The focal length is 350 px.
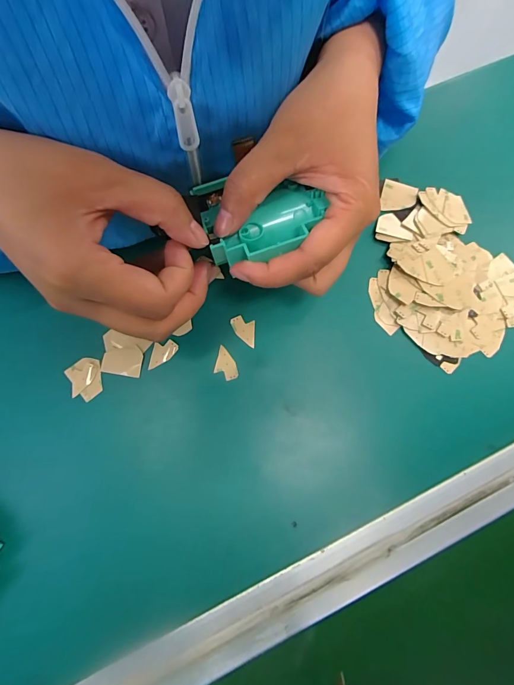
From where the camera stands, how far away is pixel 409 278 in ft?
0.896

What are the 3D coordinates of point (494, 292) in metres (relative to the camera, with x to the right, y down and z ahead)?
(0.190, -0.040, 0.278)

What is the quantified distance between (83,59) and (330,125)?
4.64 inches

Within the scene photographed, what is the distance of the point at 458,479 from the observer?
254mm

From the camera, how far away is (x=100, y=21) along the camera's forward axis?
5.66 inches

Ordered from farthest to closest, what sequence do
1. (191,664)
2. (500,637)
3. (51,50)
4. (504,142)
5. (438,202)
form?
(500,637)
(504,142)
(438,202)
(191,664)
(51,50)

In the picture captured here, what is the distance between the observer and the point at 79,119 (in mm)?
163

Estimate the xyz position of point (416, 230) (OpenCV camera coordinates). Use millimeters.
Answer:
(130, -91, 285)

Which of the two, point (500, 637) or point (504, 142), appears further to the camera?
point (500, 637)

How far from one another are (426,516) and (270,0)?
314mm

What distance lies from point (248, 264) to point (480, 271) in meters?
0.202

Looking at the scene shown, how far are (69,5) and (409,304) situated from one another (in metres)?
0.255

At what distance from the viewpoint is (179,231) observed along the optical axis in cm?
17.9

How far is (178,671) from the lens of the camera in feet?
0.734

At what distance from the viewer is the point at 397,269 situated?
0.908 ft

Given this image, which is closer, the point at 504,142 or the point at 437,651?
the point at 504,142

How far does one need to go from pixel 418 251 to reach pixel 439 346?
3.02 inches

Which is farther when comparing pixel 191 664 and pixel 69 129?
pixel 191 664

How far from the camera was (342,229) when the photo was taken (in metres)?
0.188

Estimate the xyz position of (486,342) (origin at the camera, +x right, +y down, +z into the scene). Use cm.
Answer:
(17.9, 0.0, 27.2)

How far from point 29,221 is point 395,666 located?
78.3 centimetres

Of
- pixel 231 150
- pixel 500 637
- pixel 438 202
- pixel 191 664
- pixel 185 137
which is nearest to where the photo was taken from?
pixel 185 137

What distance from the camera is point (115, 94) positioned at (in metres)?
0.163
